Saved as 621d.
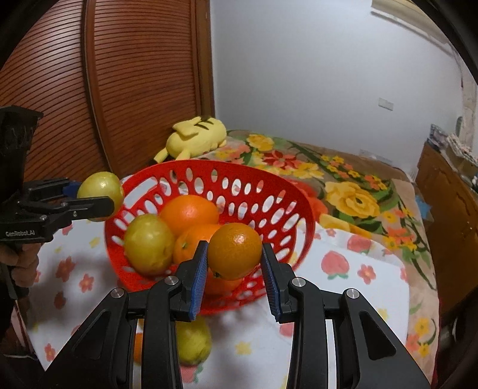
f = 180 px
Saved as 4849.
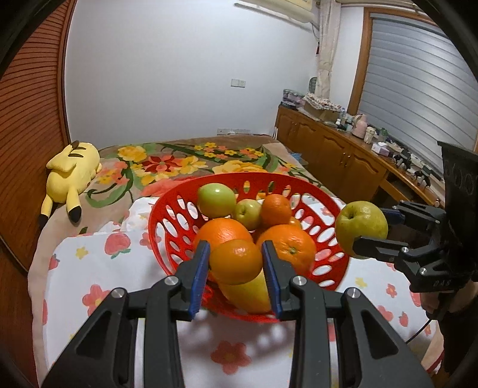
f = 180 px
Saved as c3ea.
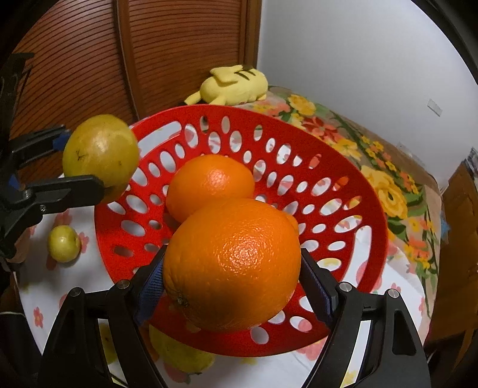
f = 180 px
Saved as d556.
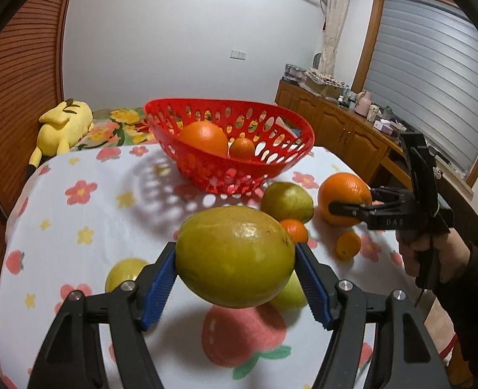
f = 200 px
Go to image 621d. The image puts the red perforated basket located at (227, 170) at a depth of 298 millimetres.
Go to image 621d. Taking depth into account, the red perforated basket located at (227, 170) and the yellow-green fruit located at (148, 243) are 176 millimetres apart.
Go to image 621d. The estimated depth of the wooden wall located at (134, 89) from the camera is 681 millimetres.
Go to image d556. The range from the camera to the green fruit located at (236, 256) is 91 millimetres.
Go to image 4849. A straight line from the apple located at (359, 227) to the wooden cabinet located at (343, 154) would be 1538 millimetres long.
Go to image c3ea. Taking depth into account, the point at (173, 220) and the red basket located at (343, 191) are 187 millimetres apart.
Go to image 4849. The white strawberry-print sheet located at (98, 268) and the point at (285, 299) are 273 millimetres apart.
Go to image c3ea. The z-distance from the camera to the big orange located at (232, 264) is 75 millimetres.
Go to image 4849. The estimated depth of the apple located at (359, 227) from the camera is 139 millimetres.
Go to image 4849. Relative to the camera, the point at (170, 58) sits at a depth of 1335 millimetres.
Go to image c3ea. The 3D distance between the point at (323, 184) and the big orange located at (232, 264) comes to 188 millimetres.
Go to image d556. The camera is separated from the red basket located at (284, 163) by 212 millimetres.
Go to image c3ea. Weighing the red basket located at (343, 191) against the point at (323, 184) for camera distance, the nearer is the red basket located at (343, 191).
